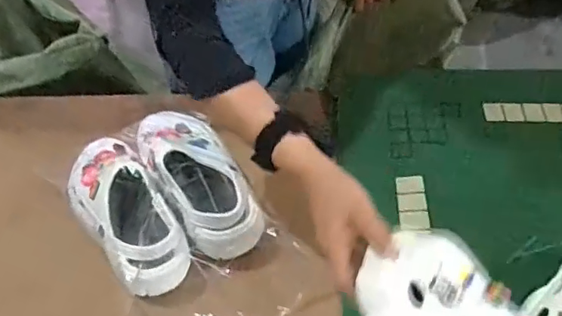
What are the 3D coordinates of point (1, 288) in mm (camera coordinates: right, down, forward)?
(-444, 207, 855)

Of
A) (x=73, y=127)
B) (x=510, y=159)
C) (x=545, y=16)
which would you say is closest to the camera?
(x=510, y=159)

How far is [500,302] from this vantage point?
46.1cm

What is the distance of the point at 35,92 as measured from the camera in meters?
0.930

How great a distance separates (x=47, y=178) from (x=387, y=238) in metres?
0.632

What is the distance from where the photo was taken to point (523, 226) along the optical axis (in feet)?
2.431

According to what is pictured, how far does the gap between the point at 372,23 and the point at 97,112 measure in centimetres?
62.5

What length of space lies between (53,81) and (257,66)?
1.190 ft

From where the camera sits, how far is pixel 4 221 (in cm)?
85.2

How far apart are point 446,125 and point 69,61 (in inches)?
26.82

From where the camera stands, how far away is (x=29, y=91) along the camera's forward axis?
92.4 centimetres

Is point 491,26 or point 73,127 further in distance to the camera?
point 491,26

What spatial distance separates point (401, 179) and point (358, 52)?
51.5 cm

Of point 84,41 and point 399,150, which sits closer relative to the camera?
point 399,150

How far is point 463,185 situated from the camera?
2.601 feet

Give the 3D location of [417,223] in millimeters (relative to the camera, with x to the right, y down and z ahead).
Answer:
(185, 89, 732)

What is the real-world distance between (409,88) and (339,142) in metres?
0.147

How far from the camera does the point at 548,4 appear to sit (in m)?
2.083

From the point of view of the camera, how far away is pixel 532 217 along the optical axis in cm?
75.2

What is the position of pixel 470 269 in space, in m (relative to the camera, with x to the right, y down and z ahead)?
(0.165, 0.097, 0.469)

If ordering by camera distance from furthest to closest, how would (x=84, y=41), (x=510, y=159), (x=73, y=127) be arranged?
(x=84, y=41)
(x=73, y=127)
(x=510, y=159)

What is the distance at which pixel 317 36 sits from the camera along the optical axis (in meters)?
1.052

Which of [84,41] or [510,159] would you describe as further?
[84,41]
